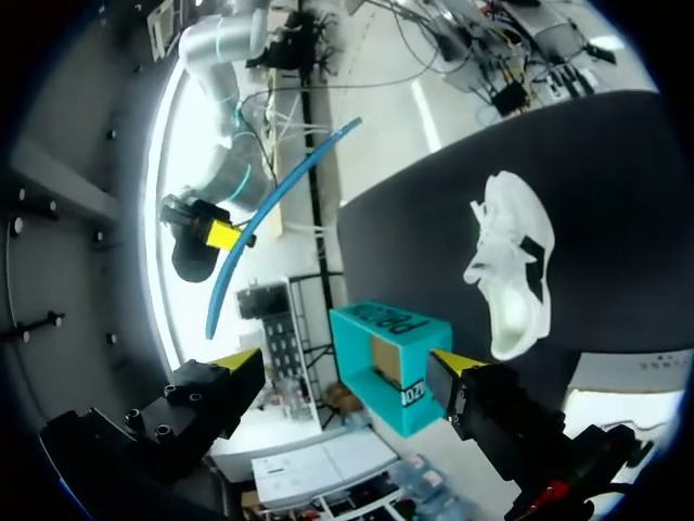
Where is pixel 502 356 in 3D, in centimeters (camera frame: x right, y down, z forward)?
(22.4, 13.0, 25.6)

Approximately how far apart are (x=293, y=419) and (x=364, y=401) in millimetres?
3179

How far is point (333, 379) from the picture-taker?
11.082 feet

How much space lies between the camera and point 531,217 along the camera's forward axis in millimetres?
256

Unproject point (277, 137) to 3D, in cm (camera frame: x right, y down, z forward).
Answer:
(-87.5, -160.8, 243.9)

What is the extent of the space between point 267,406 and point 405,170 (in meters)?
3.702

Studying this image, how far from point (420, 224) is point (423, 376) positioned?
363 millimetres

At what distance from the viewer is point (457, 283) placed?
465mm

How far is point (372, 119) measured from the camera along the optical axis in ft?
6.049

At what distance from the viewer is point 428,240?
530 mm

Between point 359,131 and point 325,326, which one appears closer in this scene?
point 359,131

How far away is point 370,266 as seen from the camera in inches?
31.70

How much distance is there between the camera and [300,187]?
10.499ft

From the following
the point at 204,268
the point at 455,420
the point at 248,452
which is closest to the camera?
the point at 455,420

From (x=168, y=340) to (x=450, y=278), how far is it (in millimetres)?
3149

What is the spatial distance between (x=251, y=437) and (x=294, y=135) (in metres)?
4.551

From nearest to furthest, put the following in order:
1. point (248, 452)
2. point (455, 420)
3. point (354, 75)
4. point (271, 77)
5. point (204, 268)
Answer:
point (455, 420)
point (204, 268)
point (354, 75)
point (248, 452)
point (271, 77)

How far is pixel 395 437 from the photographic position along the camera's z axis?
221.1cm

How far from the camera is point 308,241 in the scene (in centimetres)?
324.2

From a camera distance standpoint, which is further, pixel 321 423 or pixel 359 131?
pixel 321 423

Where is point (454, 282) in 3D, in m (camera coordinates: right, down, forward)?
(0.240, 0.037, 0.471)

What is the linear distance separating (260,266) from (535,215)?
9.988 ft

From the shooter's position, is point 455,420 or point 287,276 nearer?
point 455,420
